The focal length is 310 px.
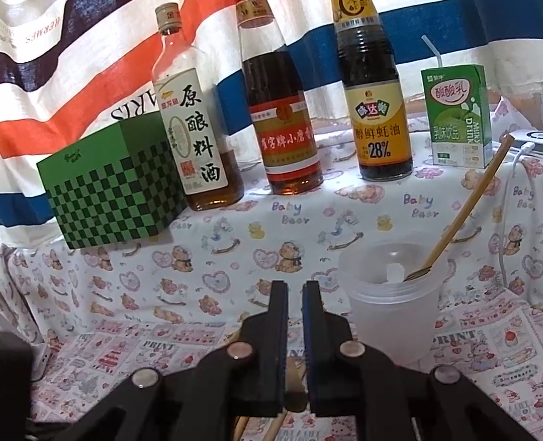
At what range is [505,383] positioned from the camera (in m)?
0.18

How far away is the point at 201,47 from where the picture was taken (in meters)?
0.31

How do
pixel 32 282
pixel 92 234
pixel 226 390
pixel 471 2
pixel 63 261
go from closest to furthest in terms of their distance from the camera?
pixel 226 390 → pixel 471 2 → pixel 92 234 → pixel 63 261 → pixel 32 282

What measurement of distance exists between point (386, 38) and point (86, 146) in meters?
0.34

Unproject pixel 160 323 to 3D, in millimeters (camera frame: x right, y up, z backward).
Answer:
(-164, -151, -414)

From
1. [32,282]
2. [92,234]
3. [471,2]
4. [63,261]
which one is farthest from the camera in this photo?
[32,282]

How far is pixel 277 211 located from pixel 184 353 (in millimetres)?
208

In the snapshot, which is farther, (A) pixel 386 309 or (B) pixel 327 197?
(B) pixel 327 197

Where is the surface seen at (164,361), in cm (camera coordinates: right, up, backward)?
(-13.3, -17.3, -33.3)

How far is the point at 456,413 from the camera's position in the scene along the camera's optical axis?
1.83 inches

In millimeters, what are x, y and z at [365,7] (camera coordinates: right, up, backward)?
(86, 203, -232)

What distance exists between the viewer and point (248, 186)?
1.292 ft

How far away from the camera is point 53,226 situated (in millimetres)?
446

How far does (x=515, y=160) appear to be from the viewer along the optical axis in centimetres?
24.3

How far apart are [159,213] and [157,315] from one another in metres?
0.17

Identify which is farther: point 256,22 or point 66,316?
point 66,316

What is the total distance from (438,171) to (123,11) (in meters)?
0.44

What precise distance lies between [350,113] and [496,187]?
0.17m

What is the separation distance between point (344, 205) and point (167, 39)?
0.28 meters

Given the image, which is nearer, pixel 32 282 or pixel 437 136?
pixel 437 136

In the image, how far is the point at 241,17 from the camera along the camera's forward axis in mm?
274

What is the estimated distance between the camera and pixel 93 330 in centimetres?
42.9

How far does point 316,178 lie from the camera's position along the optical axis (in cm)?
33.2
